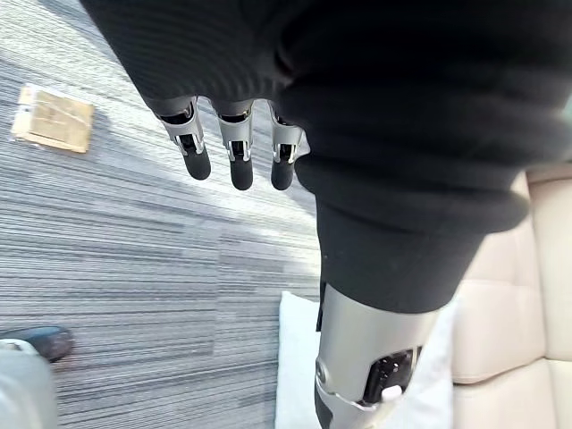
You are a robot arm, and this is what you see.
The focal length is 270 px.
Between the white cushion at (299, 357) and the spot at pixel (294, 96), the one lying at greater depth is the white cushion at (299, 357).
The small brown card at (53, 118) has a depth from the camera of 486 mm.
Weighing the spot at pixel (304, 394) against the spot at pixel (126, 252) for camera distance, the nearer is the spot at pixel (126, 252).
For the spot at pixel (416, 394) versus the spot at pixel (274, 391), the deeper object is the spot at pixel (274, 391).
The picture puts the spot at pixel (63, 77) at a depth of 502 mm.
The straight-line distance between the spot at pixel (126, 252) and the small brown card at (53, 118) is 271 mm.
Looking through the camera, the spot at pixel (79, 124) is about 507 mm away.
